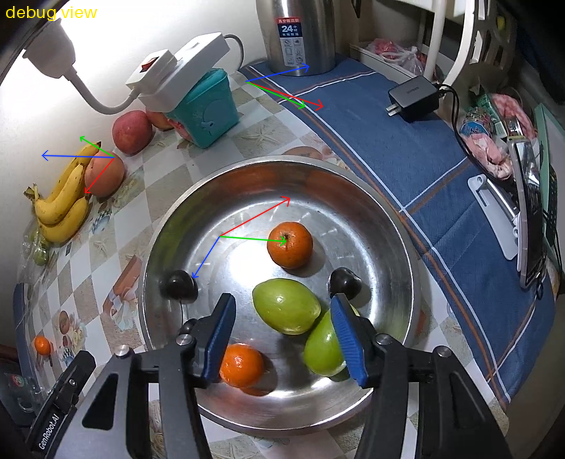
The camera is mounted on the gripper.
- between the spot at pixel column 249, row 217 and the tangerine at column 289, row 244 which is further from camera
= spot at pixel column 249, row 217
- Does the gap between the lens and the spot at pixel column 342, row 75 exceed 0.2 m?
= Yes.
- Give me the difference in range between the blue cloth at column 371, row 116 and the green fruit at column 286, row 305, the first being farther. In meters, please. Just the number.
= 0.093
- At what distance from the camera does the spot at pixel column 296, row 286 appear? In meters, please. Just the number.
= 0.148
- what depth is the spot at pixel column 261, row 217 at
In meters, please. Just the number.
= 0.203
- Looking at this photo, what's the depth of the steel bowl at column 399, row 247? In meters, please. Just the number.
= 0.147
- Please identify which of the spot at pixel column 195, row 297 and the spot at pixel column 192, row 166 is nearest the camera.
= spot at pixel column 195, row 297
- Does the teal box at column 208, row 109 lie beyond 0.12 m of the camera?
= Yes.
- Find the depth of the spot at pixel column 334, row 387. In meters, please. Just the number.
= 0.139
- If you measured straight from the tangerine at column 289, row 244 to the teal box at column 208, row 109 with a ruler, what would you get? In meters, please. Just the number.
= 0.185
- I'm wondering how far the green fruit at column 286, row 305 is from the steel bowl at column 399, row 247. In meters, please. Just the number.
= 0.095
